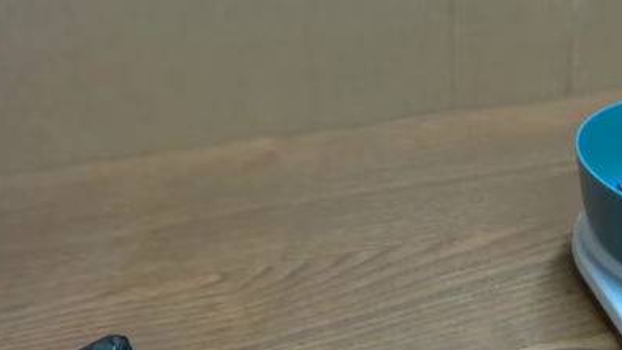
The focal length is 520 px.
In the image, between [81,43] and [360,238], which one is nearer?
[360,238]

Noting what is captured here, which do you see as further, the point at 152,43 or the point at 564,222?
the point at 152,43

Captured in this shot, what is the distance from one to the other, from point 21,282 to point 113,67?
25.2 centimetres

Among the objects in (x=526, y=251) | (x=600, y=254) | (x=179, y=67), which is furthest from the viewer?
(x=179, y=67)

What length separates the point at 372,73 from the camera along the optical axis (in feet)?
1.96

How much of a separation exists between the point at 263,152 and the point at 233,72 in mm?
97

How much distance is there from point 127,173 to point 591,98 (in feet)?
1.78

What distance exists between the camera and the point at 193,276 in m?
0.41

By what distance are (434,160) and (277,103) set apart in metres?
0.20

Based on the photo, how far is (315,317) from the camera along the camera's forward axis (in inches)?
13.66

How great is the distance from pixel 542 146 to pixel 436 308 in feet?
0.83

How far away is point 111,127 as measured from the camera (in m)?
0.63

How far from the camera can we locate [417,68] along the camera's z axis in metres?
0.59

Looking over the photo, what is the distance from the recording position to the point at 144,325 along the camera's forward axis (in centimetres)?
37.3

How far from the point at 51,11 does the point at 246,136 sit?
0.23m

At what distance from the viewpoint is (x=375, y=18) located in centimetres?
56.7

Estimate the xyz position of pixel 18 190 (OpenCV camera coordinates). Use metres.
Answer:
(-0.312, 0.018, 0.609)

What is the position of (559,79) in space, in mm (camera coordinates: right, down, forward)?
(306, -118, 596)

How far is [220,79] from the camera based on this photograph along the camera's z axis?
0.60 meters

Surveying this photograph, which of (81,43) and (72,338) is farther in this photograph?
(81,43)

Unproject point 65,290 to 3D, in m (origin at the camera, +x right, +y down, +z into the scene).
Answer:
(-0.186, 0.089, 0.427)

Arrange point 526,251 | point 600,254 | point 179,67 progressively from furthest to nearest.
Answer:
point 179,67, point 526,251, point 600,254

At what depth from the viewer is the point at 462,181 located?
0.47 meters
